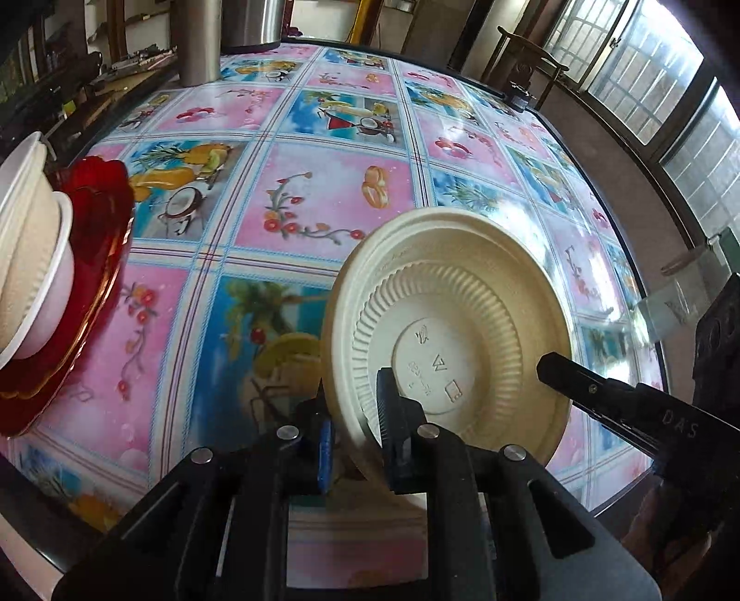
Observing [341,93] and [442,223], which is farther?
[341,93]

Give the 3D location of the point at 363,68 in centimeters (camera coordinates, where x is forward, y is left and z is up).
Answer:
(37.2, -1.4, 40.9)

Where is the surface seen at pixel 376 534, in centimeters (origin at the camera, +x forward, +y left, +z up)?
(11.1, -1.1, -11.9)

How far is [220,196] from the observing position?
18.4 centimetres

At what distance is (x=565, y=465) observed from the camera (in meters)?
0.14

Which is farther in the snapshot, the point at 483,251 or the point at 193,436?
the point at 483,251

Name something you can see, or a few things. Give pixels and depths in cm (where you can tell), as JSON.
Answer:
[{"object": "red plate", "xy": [93, 258]}, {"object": "cream ribbed bowl", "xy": [462, 323], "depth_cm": 15.9}, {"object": "round table", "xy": [323, 194], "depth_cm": 20.3}, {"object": "wooden chair", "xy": [531, 60]}]

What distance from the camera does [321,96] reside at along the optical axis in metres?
0.28

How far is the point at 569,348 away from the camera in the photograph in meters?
0.13

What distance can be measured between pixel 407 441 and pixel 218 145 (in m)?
0.27

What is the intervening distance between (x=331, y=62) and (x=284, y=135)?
294 mm

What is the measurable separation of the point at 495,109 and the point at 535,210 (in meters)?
0.33

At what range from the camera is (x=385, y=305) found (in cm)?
14.7

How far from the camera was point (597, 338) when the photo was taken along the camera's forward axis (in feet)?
0.68

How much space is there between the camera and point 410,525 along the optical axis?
11.6cm

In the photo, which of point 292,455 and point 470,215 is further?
point 470,215

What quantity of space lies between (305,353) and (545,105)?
74.28 inches

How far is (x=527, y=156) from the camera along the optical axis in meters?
0.34
